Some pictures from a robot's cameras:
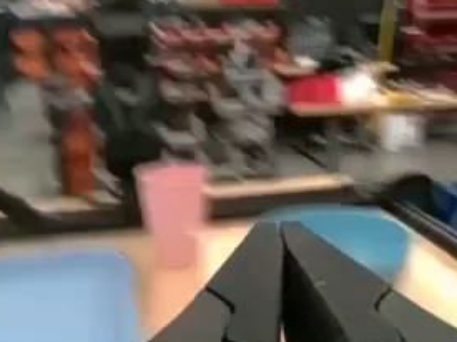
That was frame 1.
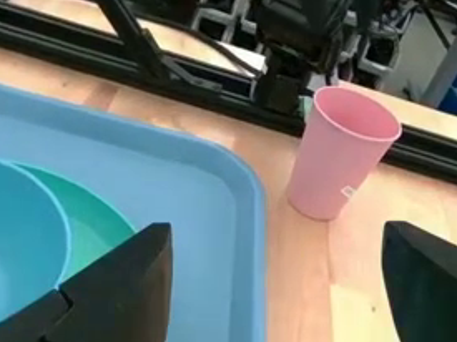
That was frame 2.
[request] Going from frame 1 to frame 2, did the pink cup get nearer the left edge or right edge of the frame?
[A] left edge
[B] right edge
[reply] [B]
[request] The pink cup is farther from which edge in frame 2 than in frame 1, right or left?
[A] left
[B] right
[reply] [A]
